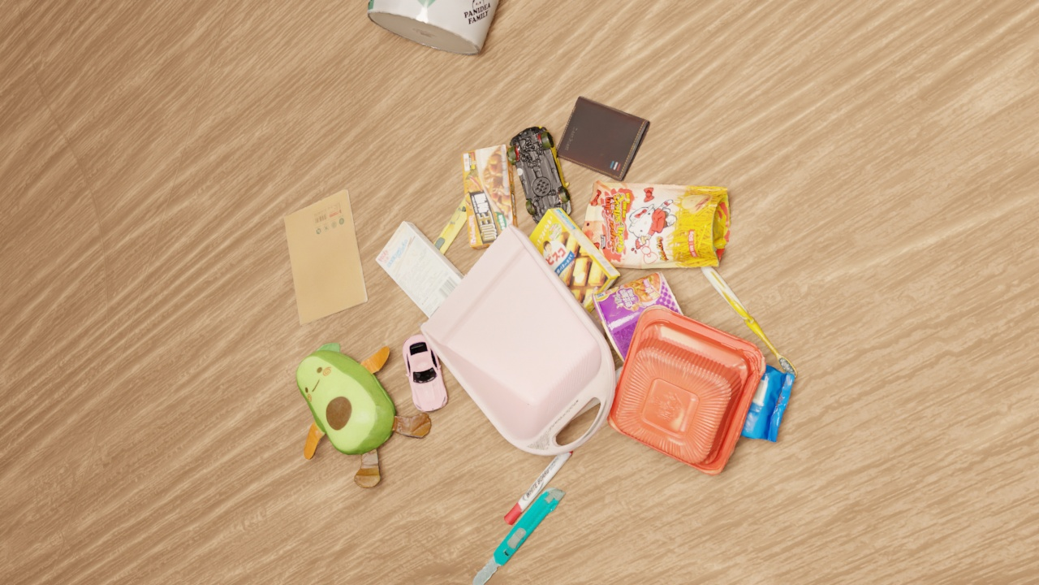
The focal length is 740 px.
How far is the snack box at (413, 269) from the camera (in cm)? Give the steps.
Edges: (389, 239), (446, 298)
True size parallel to the image plane ~ 13.1 cm
Size in the image = sqrt((446 - 389)**2 + (298 - 239)**2) = 82 px
Distance = focal length * true size / size in the image = 740 * 13.1 / 82 = 118.2 cm
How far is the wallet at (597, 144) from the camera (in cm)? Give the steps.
Edges: (566, 125), (636, 153)
True size parallel to the image plane ~ 11.1 cm
Size in the image = sqrt((636 - 566)**2 + (153 - 125)**2) = 75 px
Distance = focal length * true size / size in the image = 740 * 11.1 / 75 = 109.5 cm
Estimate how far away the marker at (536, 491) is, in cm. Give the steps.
Edges: (567, 452), (506, 523)
True size parallel to the image plane ~ 13.3 cm
Size in the image = sqrt((567 - 506)**2 + (523 - 452)**2) = 94 px
Distance = focal length * true size / size in the image = 740 * 13.3 / 94 = 104.7 cm
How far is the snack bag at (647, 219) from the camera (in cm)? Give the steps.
Edges: (583, 223), (729, 230)
True size parallel to the image plane ~ 20.2 cm
Size in the image = sqrt((729 - 583)**2 + (230 - 223)**2) = 146 px
Distance = focal length * true size / size in the image = 740 * 20.2 / 146 = 102.4 cm
